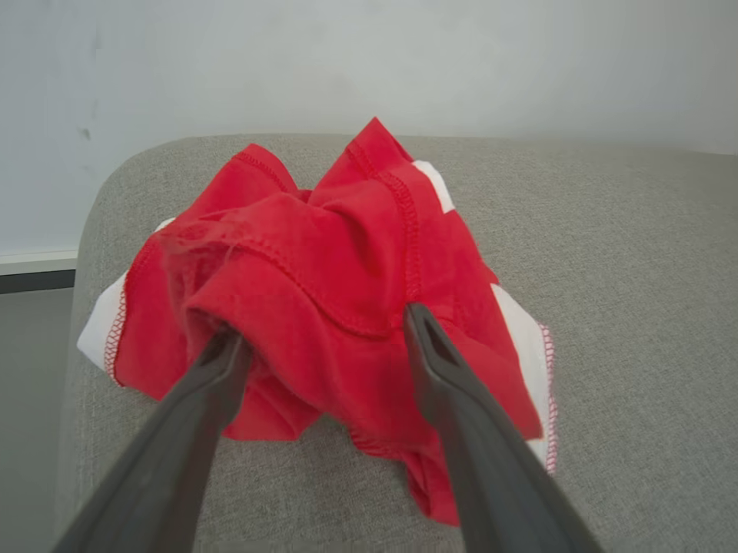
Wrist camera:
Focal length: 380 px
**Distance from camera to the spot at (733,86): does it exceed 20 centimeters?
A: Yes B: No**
A: Yes

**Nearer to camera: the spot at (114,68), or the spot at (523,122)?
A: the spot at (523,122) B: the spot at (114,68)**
B: the spot at (114,68)

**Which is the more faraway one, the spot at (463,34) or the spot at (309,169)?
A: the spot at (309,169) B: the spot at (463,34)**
B: the spot at (463,34)

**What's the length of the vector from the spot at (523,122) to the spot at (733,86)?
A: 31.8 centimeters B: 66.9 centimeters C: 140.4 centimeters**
A: 31.8 centimeters

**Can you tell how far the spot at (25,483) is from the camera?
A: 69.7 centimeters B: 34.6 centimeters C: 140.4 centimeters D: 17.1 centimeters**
B: 34.6 centimeters

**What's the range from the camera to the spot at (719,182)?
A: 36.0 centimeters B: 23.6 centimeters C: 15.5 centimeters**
A: 36.0 centimeters

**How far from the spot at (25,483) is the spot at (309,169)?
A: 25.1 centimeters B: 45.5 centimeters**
B: 45.5 centimeters

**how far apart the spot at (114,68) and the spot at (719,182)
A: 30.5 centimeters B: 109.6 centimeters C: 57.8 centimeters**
C: 57.8 centimeters

